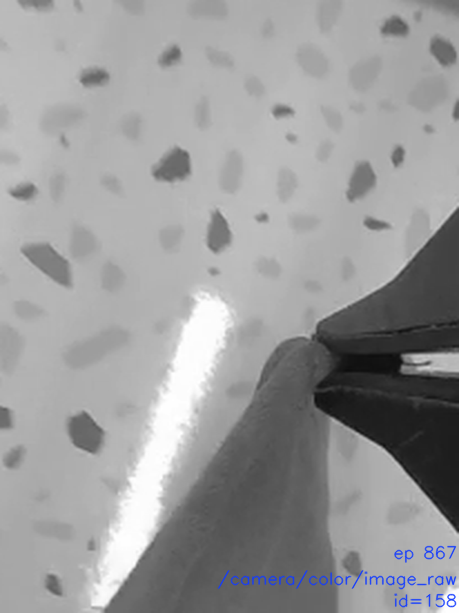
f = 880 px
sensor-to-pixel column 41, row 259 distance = 406 mm.
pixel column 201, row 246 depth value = 411 mm.
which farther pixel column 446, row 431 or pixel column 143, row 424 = Pixel column 143, row 424.
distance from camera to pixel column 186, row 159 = 420 mm.
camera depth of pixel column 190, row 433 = 391 mm.
